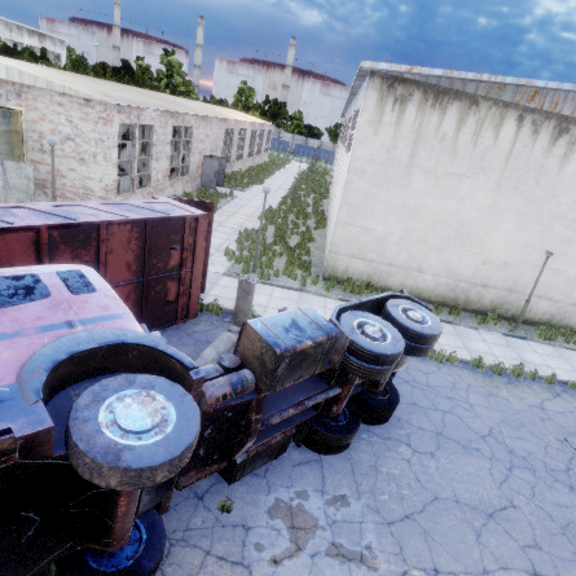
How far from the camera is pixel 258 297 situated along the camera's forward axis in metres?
14.7

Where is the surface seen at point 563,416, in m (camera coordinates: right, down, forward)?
(7.64, 3.56, 10.90)

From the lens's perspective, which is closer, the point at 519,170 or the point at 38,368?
the point at 38,368

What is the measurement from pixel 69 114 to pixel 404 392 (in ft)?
55.0

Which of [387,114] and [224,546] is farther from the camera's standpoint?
[387,114]

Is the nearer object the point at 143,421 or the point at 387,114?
the point at 143,421

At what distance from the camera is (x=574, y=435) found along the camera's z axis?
9918mm

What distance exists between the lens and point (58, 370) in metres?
4.58

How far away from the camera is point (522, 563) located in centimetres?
642

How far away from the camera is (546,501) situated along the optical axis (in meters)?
7.81

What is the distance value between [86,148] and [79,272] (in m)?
13.7

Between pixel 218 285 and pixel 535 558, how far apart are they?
11.7 m

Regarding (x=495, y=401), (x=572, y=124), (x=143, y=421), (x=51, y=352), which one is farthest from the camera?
(x=572, y=124)

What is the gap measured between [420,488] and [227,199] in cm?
2496

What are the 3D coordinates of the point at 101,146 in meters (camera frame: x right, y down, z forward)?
(-7.63, -5.77, 17.82)

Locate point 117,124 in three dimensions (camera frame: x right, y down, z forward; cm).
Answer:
(-708, -676, 1805)

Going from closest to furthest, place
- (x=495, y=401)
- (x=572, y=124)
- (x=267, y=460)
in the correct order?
(x=267, y=460), (x=495, y=401), (x=572, y=124)

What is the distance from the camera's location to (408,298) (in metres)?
9.17

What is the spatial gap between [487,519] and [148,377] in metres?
6.55

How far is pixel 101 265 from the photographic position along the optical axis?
9188mm

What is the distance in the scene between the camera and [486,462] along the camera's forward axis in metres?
8.58

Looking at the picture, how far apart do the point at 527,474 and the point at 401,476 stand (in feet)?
9.92

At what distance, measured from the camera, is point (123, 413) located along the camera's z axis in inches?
167
